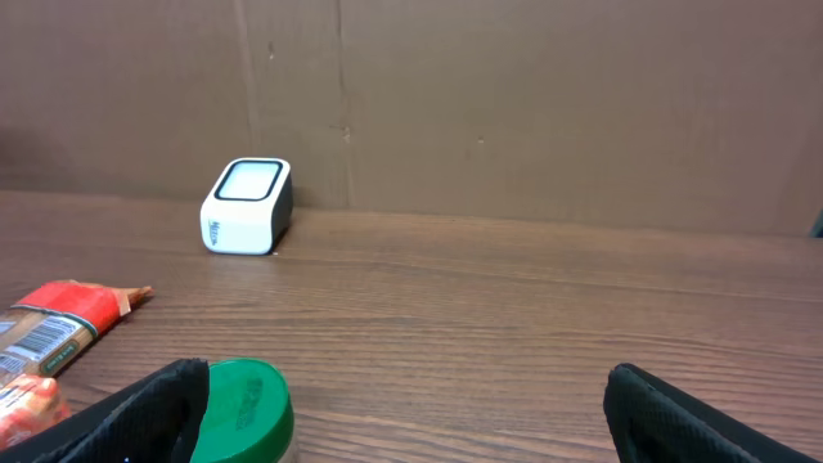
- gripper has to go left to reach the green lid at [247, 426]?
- Yes.
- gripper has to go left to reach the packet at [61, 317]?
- Yes.
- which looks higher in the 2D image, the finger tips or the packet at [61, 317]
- The packet at [61, 317] is higher in the 2D image.
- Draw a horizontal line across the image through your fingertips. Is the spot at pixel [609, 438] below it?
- Yes.
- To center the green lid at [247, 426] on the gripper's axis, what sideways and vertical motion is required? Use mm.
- It's 77 mm left and 97 mm down in the gripper's frame.
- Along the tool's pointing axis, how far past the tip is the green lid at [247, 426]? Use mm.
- 70 mm from the fingertips.
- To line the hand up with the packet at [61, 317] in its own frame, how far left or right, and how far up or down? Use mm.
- The sideways and vertical offset from the gripper's axis to the packet at [61, 317] is 301 mm left and 145 mm down.
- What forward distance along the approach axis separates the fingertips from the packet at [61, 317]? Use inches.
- About 8.6 in, forward only.
